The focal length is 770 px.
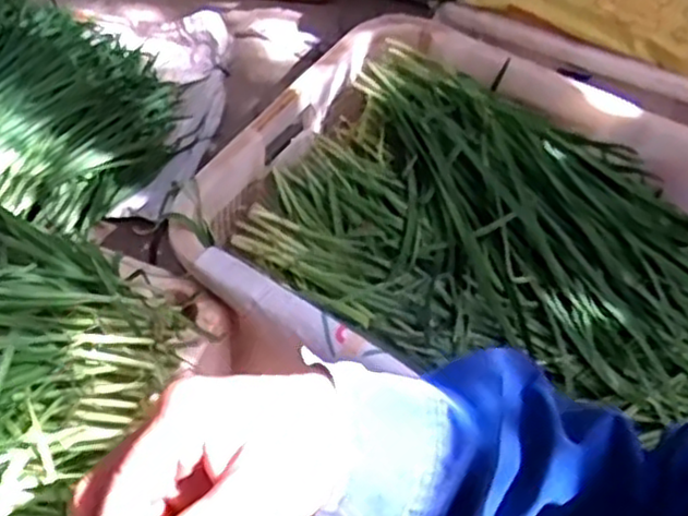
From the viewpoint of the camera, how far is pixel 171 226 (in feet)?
2.426

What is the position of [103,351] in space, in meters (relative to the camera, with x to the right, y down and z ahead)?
(-0.169, 0.065, 0.521)

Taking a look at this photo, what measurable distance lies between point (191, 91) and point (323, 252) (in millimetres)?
702

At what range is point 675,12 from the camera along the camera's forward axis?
1022 millimetres

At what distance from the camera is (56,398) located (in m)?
0.520

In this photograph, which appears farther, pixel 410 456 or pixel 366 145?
pixel 366 145

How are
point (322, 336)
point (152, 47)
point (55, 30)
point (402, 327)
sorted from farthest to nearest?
1. point (152, 47)
2. point (55, 30)
3. point (402, 327)
4. point (322, 336)

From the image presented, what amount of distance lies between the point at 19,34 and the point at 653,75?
92.3 cm

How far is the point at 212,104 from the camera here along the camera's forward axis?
135.4cm

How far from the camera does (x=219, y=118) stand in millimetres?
1339

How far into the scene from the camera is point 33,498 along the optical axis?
50.6cm

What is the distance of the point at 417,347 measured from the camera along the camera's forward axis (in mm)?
764

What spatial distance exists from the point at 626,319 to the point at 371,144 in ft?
1.109

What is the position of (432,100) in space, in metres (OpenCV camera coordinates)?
(0.097, -0.179, 0.915)

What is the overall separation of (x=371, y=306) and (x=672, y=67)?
516mm

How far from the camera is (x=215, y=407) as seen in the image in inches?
11.47

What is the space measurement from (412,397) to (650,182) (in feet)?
2.372

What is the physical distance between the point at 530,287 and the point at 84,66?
839mm

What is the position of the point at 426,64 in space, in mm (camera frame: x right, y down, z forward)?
(95, -231, 962)

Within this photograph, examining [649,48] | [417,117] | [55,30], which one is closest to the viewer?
[417,117]

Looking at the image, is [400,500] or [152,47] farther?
[152,47]

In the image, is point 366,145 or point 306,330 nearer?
point 306,330

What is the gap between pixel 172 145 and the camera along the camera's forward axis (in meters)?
1.275
